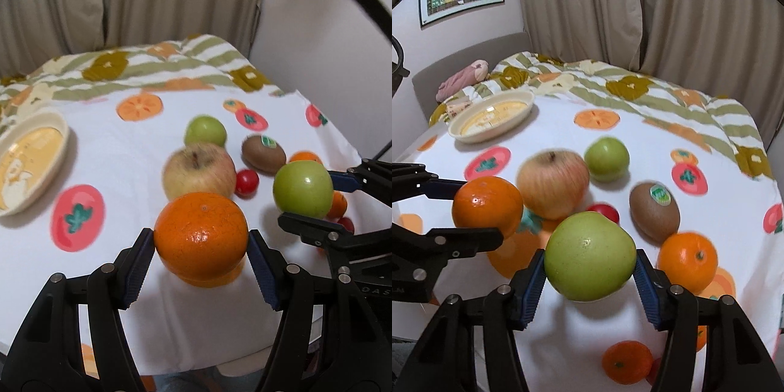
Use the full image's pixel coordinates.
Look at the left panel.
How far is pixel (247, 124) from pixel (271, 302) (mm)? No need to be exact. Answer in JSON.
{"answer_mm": 279}
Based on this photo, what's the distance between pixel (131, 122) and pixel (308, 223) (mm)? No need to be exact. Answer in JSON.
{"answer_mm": 266}
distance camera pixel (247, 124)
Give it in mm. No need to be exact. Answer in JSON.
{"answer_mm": 286}
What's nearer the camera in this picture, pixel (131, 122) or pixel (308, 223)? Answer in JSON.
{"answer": "pixel (308, 223)"}
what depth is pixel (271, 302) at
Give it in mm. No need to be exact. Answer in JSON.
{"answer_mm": 67}
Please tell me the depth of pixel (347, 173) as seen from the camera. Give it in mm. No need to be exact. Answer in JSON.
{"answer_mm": 131}
